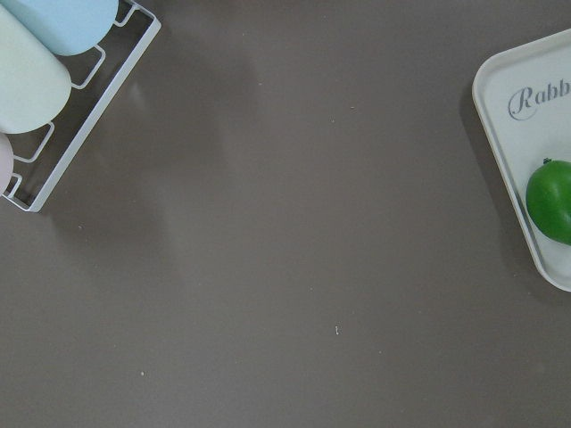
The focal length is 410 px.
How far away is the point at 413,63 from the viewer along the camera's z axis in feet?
1.259

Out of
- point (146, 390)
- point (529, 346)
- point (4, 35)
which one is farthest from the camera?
point (146, 390)

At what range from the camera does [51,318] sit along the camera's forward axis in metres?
0.397

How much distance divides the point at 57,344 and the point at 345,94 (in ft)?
1.187

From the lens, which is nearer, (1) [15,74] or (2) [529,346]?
(1) [15,74]

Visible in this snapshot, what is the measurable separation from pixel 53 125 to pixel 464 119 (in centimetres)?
39.2

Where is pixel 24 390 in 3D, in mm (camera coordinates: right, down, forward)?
(-250, 167, 395)

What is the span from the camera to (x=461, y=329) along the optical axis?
366 millimetres

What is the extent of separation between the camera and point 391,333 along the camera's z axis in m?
0.371

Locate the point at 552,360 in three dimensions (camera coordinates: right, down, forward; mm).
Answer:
(231, 125, 358)

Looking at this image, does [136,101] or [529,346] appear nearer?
[529,346]

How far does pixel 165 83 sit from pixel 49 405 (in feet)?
1.073

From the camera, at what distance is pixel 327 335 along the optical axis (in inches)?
14.76

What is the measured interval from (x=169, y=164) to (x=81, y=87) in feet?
0.387

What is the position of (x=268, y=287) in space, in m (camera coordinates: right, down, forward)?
(-0.016, 0.065, 0.382)

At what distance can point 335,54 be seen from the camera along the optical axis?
390mm

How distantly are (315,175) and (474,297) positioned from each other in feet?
0.584

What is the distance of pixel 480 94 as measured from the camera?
0.374m

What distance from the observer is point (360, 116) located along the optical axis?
385mm

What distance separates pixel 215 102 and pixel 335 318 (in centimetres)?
23.1

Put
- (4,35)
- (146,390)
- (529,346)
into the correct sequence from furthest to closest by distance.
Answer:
(146,390), (529,346), (4,35)

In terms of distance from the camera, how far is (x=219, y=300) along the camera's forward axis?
38.5 cm
